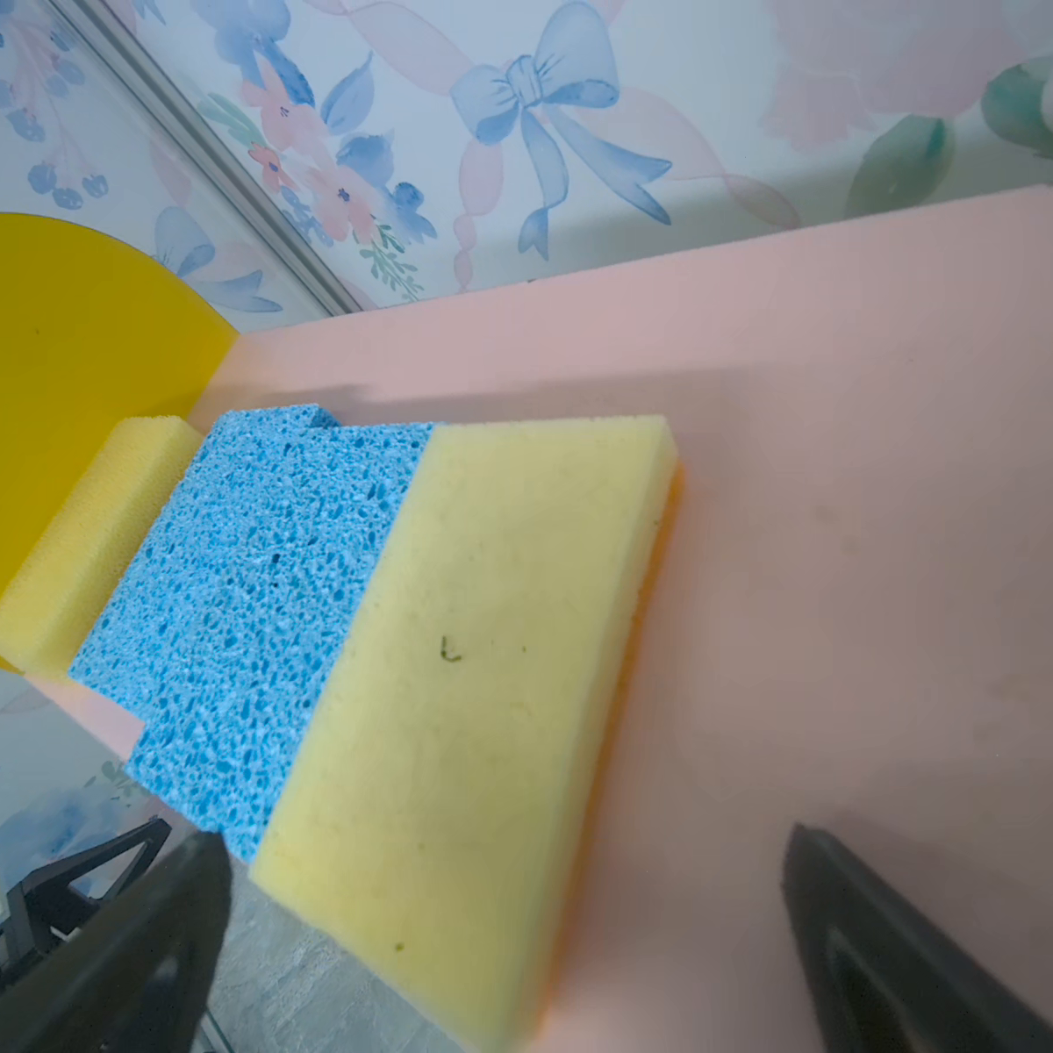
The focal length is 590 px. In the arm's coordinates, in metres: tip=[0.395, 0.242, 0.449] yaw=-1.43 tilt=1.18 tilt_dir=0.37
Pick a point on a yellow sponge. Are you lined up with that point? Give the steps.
Yellow sponge: pixel (34, 630)
Spot straight below the gripper: (529, 873)
Offset right in the picture ≈ -0.214 m
Offset up in the picture ≈ 0.096 m
Picture right, in the arm's axes = (cos(yaw), sin(yaw)) = (cos(-1.43), sin(-1.43)) = (0.140, -0.990)
Picture up, in the arm's axes = (-sin(yaw), cos(yaw)) = (0.990, 0.140)
Move = offset right × picture right + offset up × picture up = -0.214 × (0.140, -0.990) + 0.096 × (0.990, 0.140) = (0.065, 0.225) m
Target = tip + move = (0.395, 0.242) + (0.065, 0.225) = (0.460, 0.467) m
Distance to move = √(0.065² + 0.225²) = 0.234 m
Lined up (within 0.02 m)? 0.234 ≥ 0.02, so no
